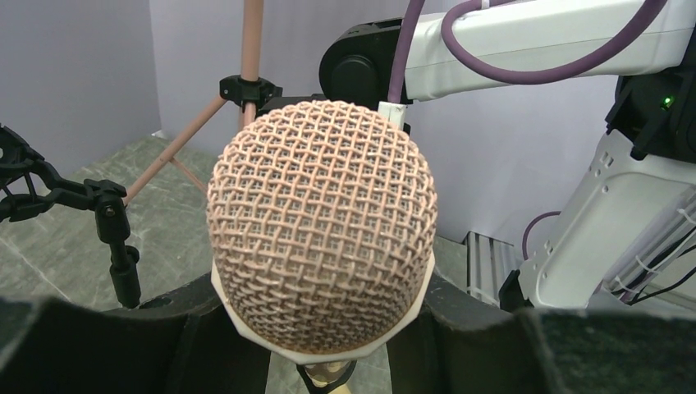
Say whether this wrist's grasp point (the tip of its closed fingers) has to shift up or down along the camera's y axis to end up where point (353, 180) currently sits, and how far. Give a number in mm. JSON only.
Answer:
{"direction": "up", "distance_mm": 21}

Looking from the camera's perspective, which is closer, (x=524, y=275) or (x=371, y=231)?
(x=371, y=231)

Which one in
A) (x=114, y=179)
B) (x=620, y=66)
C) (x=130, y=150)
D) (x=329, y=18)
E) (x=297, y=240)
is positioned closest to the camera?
(x=297, y=240)

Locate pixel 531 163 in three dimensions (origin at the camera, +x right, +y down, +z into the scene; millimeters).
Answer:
(322, -62, 617)

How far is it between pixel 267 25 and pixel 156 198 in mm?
354

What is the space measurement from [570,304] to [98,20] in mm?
776

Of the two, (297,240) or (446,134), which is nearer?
(297,240)

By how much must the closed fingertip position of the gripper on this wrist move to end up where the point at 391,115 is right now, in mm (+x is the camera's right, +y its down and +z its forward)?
(39, -80, 114)

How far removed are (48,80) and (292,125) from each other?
2.123 ft

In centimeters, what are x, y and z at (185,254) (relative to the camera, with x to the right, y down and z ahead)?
(-23.9, 8.2, 52.1)

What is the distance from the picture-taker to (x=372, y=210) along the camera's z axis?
0.066 m

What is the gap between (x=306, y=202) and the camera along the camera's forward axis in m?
0.065

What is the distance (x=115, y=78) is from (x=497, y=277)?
2.535ft

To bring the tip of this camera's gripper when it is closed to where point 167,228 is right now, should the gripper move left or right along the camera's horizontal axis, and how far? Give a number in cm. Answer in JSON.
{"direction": "left", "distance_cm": 27.7}

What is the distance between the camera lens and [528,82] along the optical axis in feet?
0.825

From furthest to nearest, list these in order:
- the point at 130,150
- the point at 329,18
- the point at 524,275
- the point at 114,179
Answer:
1. the point at 130,150
2. the point at 114,179
3. the point at 329,18
4. the point at 524,275

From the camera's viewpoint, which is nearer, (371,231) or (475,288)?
(371,231)

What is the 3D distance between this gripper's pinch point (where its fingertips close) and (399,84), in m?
0.154

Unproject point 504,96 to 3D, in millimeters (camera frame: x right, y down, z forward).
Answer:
(253, -166, 568)

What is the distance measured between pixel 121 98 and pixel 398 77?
0.620 metres

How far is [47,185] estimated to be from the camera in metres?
0.227

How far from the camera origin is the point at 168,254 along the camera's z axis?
516 millimetres

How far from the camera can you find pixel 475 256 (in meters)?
0.663

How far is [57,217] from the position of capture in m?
0.521

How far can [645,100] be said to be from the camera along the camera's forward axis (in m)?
0.269

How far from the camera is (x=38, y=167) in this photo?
0.739 ft
